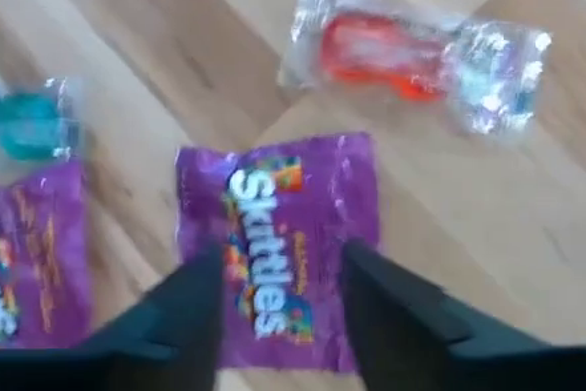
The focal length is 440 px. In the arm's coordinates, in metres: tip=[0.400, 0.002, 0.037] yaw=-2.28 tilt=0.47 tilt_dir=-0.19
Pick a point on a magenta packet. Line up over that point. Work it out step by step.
Magenta packet: pixel (281, 198)
Spot straight below the gripper: (303, 244)
Error right in the image ≈ -0.007 m
Error up in the image ≈ 0.015 m
Image right, in the arm's axes = (cos(yaw), sin(yaw)) = (cos(-2.28), sin(-2.28)) = (-0.651, -0.759)
Image up, in the arm's axes = (-sin(yaw), cos(yaw)) = (0.759, -0.651)
Move = error right × image right + error up × image up = -0.007 × (-0.651, -0.759) + 0.015 × (0.759, -0.651) = (0.016, -0.004) m
Goal = tip + move = (0.400, 0.002) + (0.016, -0.004) = (0.416, -0.002) m
Length of the move = √(0.016² + (-0.004)²) = 0.016 m
Lined up before the move (within 0.02 m)? 0.016 < 0.02, so yes
